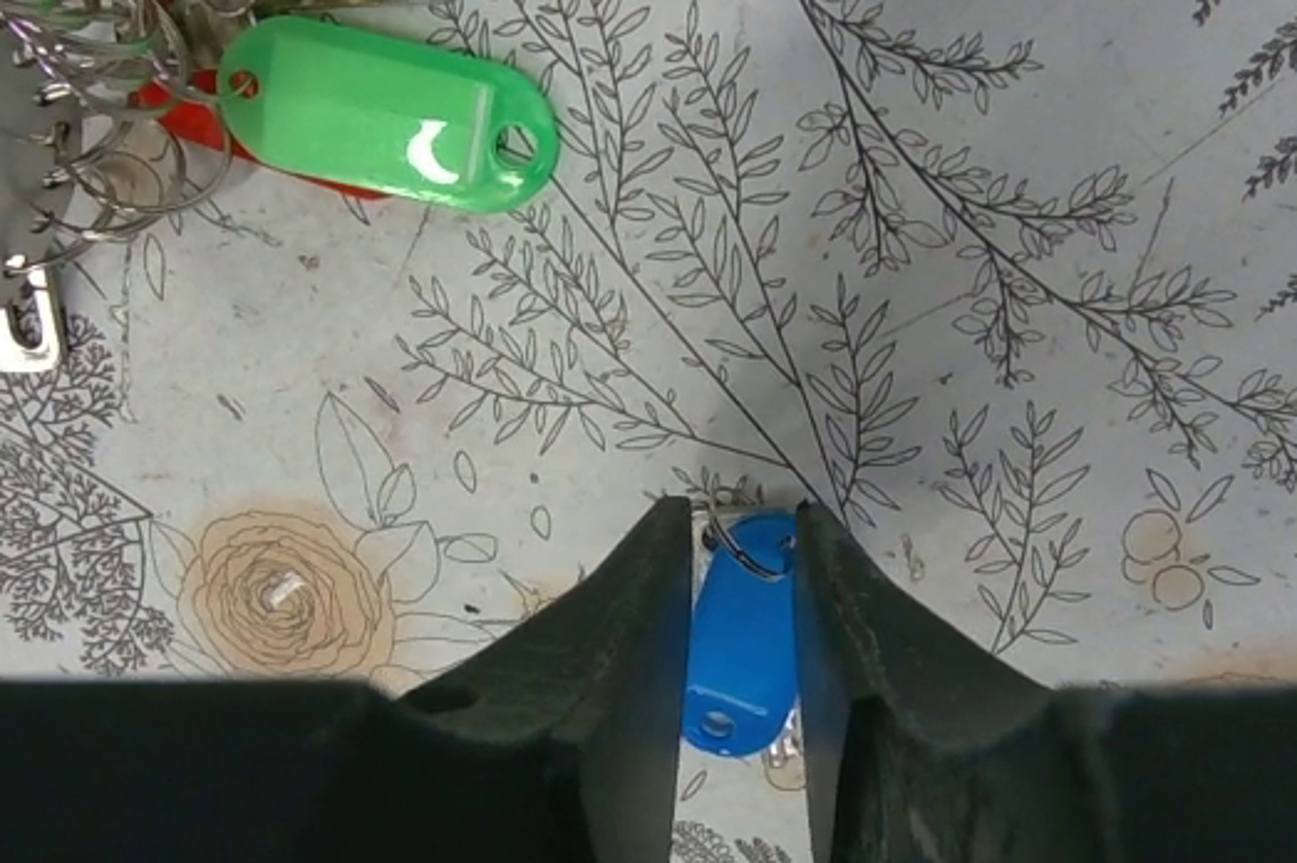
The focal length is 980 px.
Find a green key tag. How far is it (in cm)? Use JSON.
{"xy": [326, 100], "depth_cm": 13.9}
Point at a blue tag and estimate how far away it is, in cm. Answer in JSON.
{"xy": [740, 700], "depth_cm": 16.6}
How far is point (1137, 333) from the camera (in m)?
0.146
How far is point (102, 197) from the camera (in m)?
0.152
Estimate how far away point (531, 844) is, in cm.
5.0
